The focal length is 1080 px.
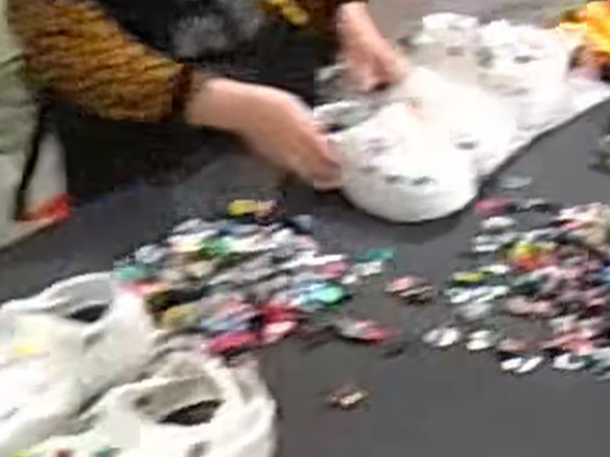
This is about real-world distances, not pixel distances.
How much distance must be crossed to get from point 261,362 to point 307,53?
57.5 cm

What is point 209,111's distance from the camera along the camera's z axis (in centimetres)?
133.5

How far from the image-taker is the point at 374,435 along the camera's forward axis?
1045 millimetres

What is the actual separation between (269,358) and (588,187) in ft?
1.821

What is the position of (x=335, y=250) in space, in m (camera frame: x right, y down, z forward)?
(0.036, 0.026, 1.279)

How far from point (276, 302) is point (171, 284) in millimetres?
112

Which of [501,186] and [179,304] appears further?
[501,186]

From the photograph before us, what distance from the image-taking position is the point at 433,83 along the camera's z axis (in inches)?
53.52

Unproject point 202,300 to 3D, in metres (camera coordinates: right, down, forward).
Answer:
(-0.106, 0.076, 1.153)

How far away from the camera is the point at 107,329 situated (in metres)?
1.018

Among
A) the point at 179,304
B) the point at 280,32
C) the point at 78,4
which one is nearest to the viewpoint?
the point at 179,304

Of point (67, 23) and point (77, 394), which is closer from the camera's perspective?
point (77, 394)

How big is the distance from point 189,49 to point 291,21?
0.179 meters

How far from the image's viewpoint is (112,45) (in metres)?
1.320

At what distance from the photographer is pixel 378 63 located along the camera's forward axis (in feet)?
4.469

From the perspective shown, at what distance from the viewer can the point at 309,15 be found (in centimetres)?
153.4

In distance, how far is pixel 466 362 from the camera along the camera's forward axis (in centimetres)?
110.1

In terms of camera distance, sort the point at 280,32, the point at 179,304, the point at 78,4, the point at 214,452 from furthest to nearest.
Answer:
the point at 280,32 > the point at 78,4 > the point at 179,304 > the point at 214,452

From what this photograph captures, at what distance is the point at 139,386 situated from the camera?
3.015ft

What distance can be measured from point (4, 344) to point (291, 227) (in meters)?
0.433

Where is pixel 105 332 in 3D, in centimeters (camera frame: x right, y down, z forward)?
(-18.0, 9.5, 101.7)

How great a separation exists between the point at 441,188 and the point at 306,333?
302 millimetres

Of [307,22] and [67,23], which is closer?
[67,23]
